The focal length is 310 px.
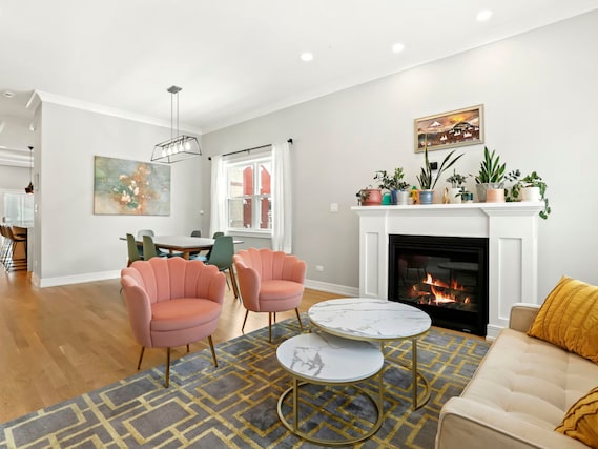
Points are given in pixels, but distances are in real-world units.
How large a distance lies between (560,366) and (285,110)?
15.2 feet

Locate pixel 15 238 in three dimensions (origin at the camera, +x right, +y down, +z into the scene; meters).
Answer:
(-5.89, 0.28, 6.26)

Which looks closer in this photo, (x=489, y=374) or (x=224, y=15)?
(x=489, y=374)

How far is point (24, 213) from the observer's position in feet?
34.2

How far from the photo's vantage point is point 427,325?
1980 mm

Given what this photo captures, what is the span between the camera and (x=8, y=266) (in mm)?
6295

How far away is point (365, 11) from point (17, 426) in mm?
3918

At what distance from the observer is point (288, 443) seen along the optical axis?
1545 mm

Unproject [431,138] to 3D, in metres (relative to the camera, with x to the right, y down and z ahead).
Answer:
(1.51, -0.99, 3.68)

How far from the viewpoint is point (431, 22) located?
10.2 ft

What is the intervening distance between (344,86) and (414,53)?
102 cm

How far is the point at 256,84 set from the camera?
14.8 ft

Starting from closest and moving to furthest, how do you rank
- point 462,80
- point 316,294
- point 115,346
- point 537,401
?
point 537,401 → point 115,346 → point 462,80 → point 316,294

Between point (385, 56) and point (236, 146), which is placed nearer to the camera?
point (385, 56)

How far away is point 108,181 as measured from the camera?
210 inches

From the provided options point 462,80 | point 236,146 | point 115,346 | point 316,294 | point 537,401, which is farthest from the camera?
point 236,146

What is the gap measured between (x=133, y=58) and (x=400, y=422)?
174 inches

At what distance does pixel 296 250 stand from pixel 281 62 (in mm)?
2684

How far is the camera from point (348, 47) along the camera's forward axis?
357 centimetres

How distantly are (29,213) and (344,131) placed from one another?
1174 cm

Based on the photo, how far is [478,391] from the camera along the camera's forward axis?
136 cm

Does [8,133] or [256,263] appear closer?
[256,263]

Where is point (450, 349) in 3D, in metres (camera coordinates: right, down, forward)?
(1.27, 1.05, 2.70)
